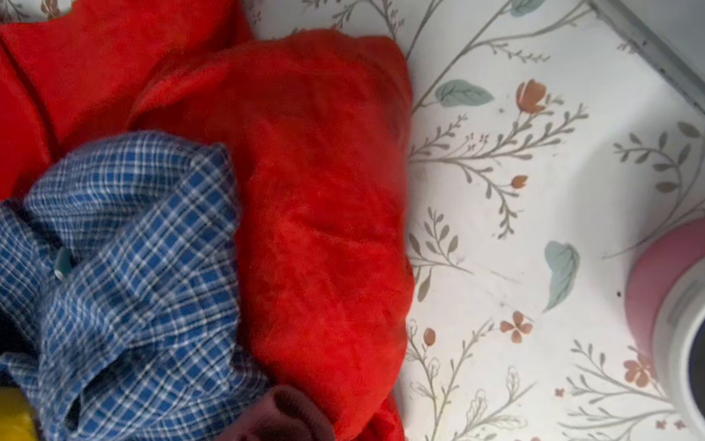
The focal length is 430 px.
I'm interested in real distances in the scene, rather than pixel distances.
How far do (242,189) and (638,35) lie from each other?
0.524 feet

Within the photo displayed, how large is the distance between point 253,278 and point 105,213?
0.074 m

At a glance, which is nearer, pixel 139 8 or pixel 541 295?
pixel 541 295

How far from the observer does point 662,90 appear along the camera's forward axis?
0.148 metres

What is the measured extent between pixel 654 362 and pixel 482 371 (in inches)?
3.00

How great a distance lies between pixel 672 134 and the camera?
148mm

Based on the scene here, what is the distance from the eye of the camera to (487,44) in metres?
0.169

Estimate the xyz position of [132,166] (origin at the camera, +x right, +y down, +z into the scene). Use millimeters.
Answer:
(-84, -19, 174)

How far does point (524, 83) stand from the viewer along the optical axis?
6.50 inches

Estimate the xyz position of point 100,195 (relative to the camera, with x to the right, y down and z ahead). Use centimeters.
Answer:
(-10.2, -0.9, 18.5)

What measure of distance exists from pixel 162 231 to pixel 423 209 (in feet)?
0.334

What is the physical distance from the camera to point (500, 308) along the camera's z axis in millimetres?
179

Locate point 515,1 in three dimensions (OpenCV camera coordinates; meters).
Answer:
(0.062, -0.077, 0.163)

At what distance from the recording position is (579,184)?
161mm

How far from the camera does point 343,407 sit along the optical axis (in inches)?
6.11

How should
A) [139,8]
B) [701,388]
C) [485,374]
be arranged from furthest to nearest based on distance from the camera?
[139,8] → [485,374] → [701,388]

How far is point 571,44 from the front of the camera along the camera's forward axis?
15.8 centimetres

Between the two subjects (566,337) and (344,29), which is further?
(344,29)

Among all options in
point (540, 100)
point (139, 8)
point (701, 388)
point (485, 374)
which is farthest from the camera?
point (139, 8)

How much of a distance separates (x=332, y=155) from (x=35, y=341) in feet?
0.585

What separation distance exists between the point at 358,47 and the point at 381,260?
0.247 ft

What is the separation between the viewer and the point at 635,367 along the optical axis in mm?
161
